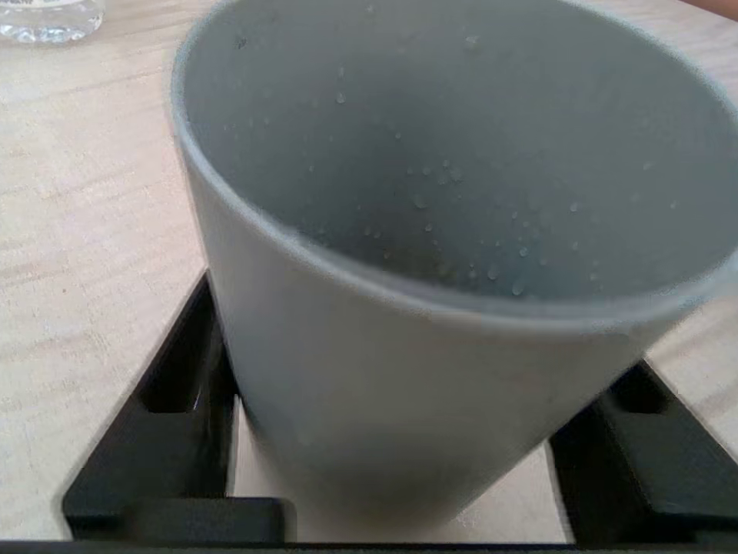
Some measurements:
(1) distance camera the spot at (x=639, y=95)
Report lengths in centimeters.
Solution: 8.4 cm
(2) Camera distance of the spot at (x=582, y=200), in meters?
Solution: 0.094 m
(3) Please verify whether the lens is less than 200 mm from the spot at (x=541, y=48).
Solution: Yep
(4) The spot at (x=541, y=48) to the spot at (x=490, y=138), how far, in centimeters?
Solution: 1.9 cm
